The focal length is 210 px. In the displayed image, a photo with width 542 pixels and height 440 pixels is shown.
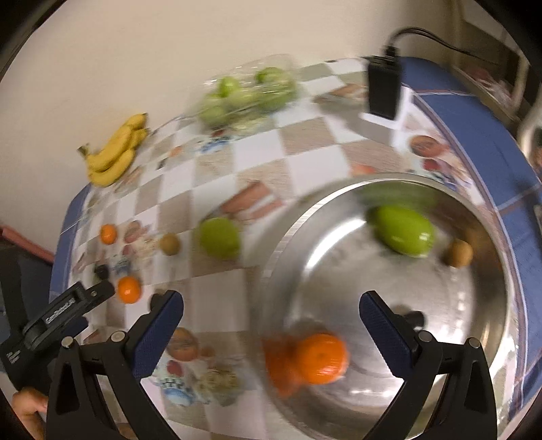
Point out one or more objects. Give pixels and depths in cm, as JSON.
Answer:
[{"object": "metal plate", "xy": [280, 243], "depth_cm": 16.8}, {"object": "dark fruit", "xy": [418, 319], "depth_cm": 11.8}]

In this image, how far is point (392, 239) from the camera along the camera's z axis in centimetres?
14.8

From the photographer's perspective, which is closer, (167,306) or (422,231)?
(167,306)

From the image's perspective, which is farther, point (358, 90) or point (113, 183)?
point (113, 183)

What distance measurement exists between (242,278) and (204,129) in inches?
10.95

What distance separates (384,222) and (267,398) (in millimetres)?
187

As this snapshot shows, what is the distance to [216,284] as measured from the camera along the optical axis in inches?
8.14

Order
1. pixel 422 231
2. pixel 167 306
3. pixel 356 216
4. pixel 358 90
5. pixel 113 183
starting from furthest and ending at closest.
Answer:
pixel 113 183 > pixel 358 90 > pixel 356 216 > pixel 422 231 > pixel 167 306

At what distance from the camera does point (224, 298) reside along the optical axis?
198 mm

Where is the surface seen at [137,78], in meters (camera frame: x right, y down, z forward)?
(-0.287, -0.335, 0.283)

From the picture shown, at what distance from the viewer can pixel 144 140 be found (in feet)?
1.362

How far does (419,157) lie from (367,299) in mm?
196

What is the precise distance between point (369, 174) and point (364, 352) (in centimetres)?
15.3

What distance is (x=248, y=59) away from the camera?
0.310m

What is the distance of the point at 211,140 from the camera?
301 millimetres

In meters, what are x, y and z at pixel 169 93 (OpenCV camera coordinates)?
(-0.222, -0.309, 0.344)

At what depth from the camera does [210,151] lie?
290 millimetres

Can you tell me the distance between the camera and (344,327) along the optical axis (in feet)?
0.506
